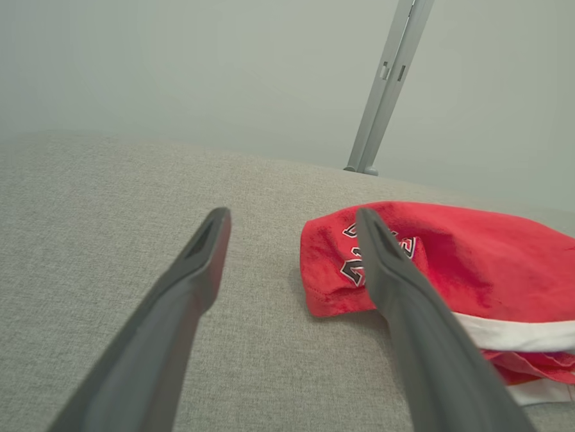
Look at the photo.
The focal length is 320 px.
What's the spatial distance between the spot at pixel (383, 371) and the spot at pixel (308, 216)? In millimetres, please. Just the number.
167
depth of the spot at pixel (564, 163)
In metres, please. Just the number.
0.829
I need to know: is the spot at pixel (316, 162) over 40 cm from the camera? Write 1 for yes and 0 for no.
1
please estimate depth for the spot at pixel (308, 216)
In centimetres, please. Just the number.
33.7
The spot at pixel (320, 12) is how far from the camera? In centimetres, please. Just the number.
61.9
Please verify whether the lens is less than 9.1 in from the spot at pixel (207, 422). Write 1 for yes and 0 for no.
1
